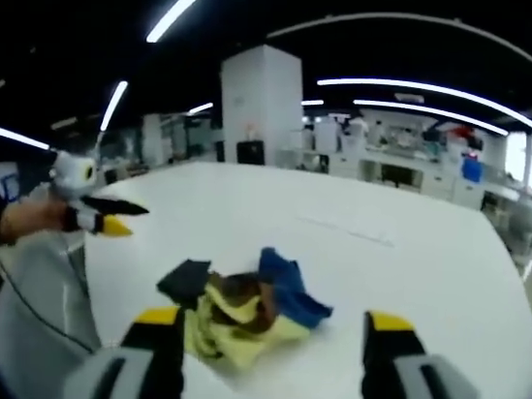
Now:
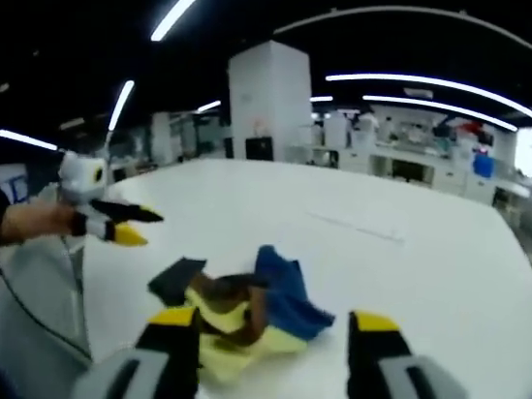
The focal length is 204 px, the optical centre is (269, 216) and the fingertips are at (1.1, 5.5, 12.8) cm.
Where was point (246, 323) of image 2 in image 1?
[259, 314]
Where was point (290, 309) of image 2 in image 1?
[295, 302]
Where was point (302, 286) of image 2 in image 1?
[301, 283]
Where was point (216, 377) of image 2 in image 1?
[234, 362]
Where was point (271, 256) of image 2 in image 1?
[273, 257]
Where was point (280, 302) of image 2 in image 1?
[287, 296]
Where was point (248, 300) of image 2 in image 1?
[259, 294]
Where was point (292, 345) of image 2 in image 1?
[298, 332]
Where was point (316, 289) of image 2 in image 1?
[313, 286]
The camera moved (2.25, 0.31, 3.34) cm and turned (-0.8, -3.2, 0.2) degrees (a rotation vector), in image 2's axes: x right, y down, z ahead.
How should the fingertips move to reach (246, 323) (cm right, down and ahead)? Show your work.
Match in image 1: (259, 314)
Lens distortion: large, but it mostly cancels out here
With the camera's turn undone = (259, 314) rotated by (0.8, 3.2, -0.2) degrees = (271, 310)
Disparity in x = 271 - 246 = 25 px
Pixels from centre = 271 - 269 = 2 px
Depth = (focal length * move right - pixels from centre * move ahead) / disparity = (204 * 2.25 - 2 * 3.34) / 25 = (459 - 6.68) / 25 = 452.32 / 25 = 18.1 cm
Right of the camera: about -2.3 cm
Down from the camera: about 10.6 cm
Offset = (right, down, depth) - fingertips = (-2.3, 10.6, 18.1) - (1.1, 5.5, 12.8) = (-3.4, 5.1, 5.3) cm
Would the fingertips close on that exact spot? no
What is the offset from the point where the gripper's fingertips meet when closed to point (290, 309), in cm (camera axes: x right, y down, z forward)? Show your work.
Match in image 1: (295, 302)
Lens distortion: small
With the camera's turn undone = (295, 302) rotated by (0.8, 3.2, -0.2) degrees = (307, 299)
Disparity in x = 307 - 290 = 17 px
Pixels from centre = 307 - 269 = 38 px
Depth = (focal length * move right - pixels from centre * move ahead) / disparity = (204 * 2.25 - 38 * 3.34) / 17 = (459 - 126.92) / 17 = 332.08 / 17 = 19.5 cm
Right of the camera: about 2.1 cm
Down from the camera: about 9.6 cm
Offset = (right, down, depth) - fingertips = (2.1, 9.6, 19.5) - (1.1, 5.5, 12.8) = (1.0, 4.1, 6.7) cm
Would the fingertips close on that exact spot? no
